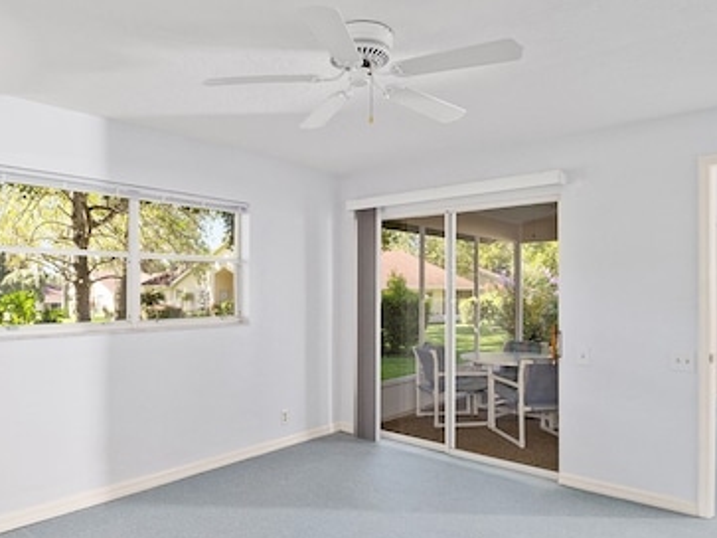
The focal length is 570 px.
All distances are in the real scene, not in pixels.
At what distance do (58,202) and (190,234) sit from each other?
1.01m

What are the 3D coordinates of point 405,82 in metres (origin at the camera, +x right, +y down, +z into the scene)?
(0.24, -1.00, 3.19)

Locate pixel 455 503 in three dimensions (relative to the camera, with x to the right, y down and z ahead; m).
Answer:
(0.61, 1.52, 3.65)

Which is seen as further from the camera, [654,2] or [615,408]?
[615,408]

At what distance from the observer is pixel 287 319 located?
4.96m

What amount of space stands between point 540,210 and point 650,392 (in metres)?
1.49

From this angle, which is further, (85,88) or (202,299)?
(202,299)

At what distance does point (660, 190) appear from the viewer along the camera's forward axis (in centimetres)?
384

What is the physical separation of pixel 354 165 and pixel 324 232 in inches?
27.2

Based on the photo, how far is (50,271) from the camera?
3469 mm

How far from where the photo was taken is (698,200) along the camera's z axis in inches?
145

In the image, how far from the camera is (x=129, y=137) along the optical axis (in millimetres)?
3811

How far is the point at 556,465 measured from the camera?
4.35 metres

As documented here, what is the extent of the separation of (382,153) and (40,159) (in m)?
2.52

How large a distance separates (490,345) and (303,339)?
163cm

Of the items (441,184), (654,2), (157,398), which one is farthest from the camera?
(441,184)

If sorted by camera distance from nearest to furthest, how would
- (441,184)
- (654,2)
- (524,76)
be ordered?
(654,2) → (524,76) → (441,184)

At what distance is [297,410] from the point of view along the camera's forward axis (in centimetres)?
503

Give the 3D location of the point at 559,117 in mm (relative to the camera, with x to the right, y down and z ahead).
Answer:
(1261, -947, 3820)

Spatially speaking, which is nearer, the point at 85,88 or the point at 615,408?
the point at 85,88

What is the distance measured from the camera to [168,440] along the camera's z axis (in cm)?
393

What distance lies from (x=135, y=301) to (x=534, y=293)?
2.99m

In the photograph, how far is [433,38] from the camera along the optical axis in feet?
8.50
